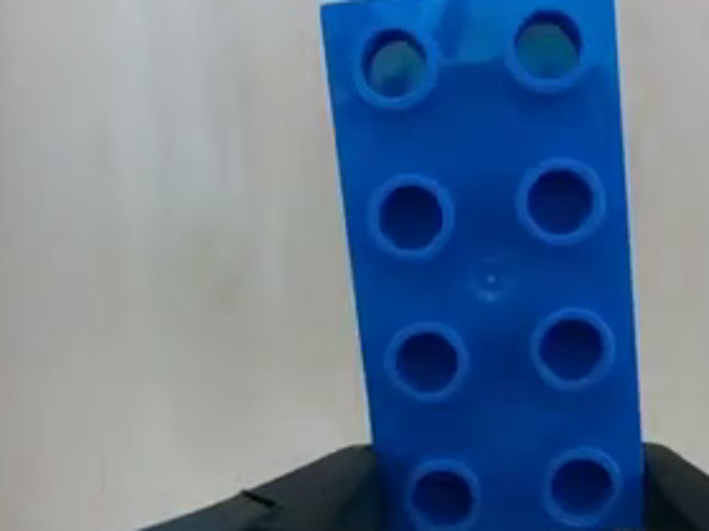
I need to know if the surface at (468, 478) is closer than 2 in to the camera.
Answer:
No.
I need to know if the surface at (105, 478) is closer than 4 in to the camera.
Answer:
No.
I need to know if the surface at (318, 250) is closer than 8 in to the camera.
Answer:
Yes.
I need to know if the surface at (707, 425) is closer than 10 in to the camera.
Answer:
Yes.
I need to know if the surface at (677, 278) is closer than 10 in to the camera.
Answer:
Yes.
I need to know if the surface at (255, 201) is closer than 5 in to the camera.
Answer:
No.
